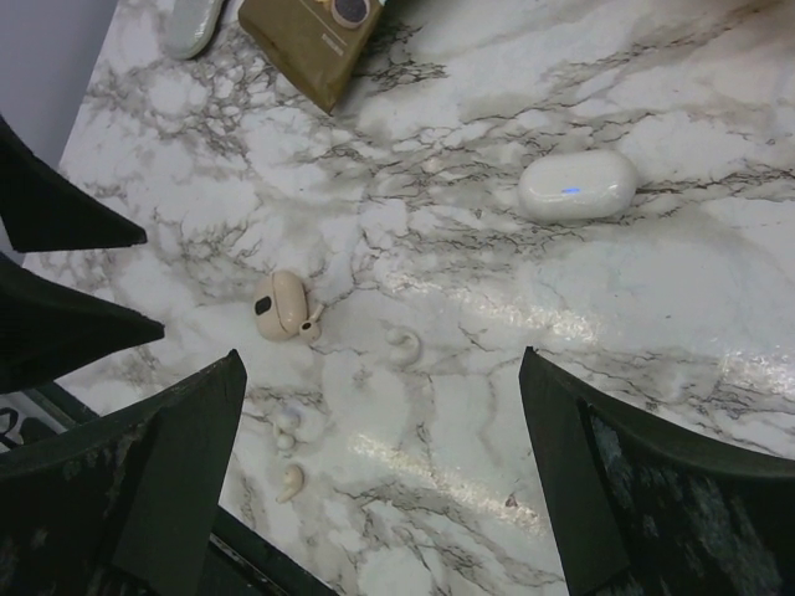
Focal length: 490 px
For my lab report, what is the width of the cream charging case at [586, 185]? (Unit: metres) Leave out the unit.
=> 0.038
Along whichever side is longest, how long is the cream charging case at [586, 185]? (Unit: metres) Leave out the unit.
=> 0.066
